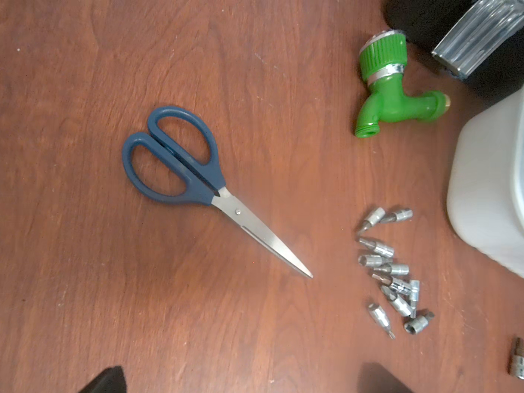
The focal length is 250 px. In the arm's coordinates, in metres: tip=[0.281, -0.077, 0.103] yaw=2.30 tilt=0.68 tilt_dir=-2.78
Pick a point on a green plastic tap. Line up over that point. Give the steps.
Green plastic tap: at (388, 100)
Going straight down, the gripper lands at: (210, 325)
Gap right in the picture ≈ 0.154 m
Gap up in the picture ≈ 0.177 m
Picture right, in the arm's axes = (cos(yaw), sin(yaw)) = (cos(2.30), sin(2.30)) = (-0.666, 0.746)
Picture up, in the arm's axes = (-sin(yaw), cos(yaw)) = (-0.746, -0.666)
Move = gap right · picture right + gap up · picture up = 0.154 · (-0.666, 0.746) + 0.177 · (-0.746, -0.666) = (-0.235, -0.003) m
New position = tip + move = (0.281, -0.077) + (-0.235, -0.003) = (0.046, -0.080) m
Distance to move = √((-0.235)² + (-0.003)²) = 0.235 m
Lined up before the move (within 0.02 m)? 0.235 ≥ 0.02, so no
